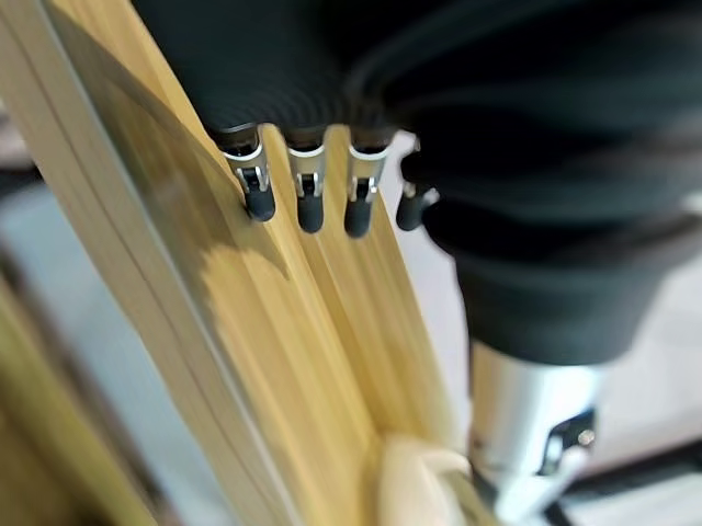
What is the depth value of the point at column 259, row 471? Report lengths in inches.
4.3 inches.
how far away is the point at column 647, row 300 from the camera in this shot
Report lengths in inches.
2.8 inches.
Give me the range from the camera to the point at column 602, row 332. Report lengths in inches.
2.4 inches.
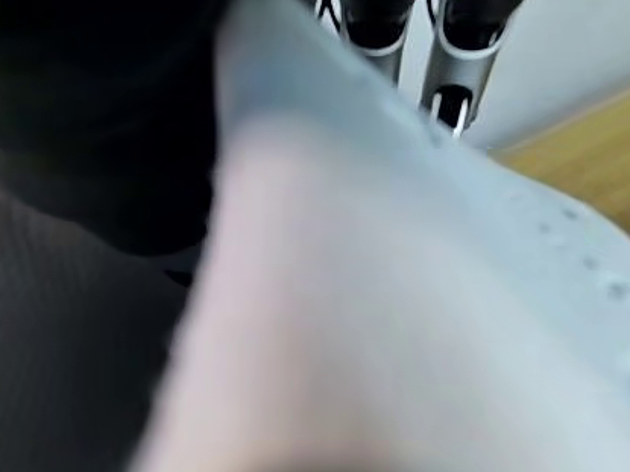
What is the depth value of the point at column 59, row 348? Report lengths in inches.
2.5 inches.
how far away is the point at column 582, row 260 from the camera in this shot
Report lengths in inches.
4.0 inches.
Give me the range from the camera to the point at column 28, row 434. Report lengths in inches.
2.3 inches.
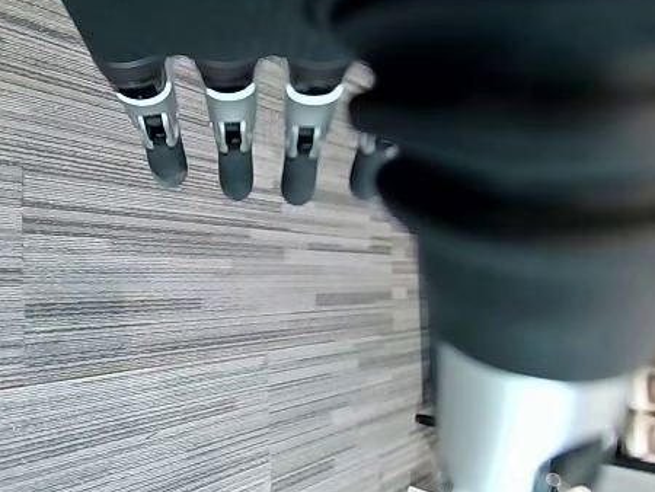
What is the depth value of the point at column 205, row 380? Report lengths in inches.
30.2 inches.
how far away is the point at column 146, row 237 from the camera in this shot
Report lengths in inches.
27.5 inches.
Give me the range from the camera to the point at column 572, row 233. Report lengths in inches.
2.2 inches.
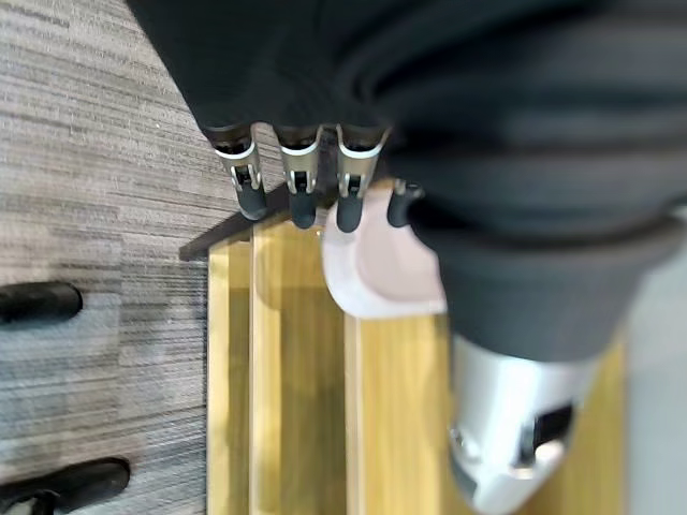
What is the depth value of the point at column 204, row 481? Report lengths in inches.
23.3 inches.
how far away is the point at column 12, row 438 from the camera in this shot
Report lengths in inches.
17.9 inches.
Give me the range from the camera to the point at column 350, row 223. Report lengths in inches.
6.5 inches.
